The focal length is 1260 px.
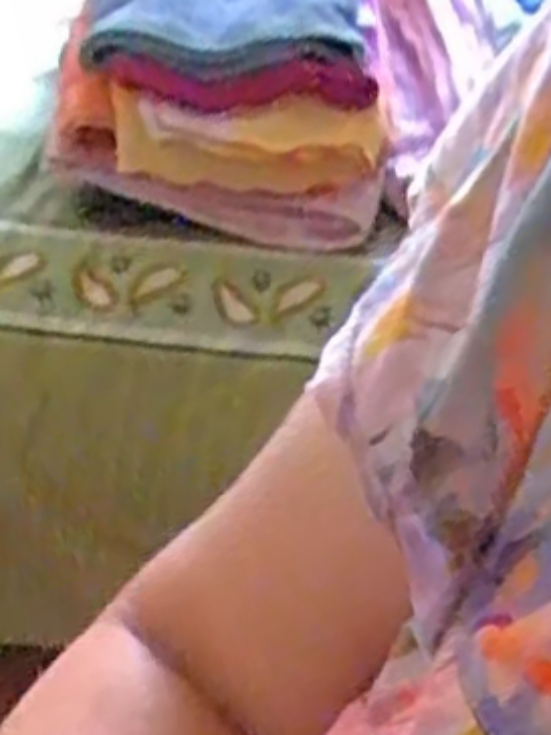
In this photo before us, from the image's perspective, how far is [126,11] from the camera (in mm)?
873

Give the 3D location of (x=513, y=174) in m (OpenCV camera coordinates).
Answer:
(0.046, -0.037, 0.252)

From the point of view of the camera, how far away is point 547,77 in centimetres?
26.0

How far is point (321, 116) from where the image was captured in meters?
0.863

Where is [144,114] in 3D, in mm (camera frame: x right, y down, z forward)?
(-85, -161, 825)

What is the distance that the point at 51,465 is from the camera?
0.847 metres

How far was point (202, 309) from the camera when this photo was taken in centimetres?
86.3

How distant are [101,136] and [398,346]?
2.134 ft

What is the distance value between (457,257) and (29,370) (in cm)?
62.8

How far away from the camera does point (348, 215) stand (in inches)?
34.91

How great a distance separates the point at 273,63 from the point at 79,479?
0.306 meters

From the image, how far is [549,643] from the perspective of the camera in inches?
8.97

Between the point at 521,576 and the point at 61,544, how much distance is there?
665 millimetres

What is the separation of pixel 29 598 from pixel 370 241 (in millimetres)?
358

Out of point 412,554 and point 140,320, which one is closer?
point 412,554

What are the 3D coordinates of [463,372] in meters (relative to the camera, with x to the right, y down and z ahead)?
(0.036, 0.001, 0.247)

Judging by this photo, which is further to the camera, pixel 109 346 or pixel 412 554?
pixel 109 346

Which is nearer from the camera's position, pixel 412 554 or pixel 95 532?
pixel 412 554

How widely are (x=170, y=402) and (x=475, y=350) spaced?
2.051 ft

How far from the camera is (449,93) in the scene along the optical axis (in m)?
0.940

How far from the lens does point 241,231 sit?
86.9cm
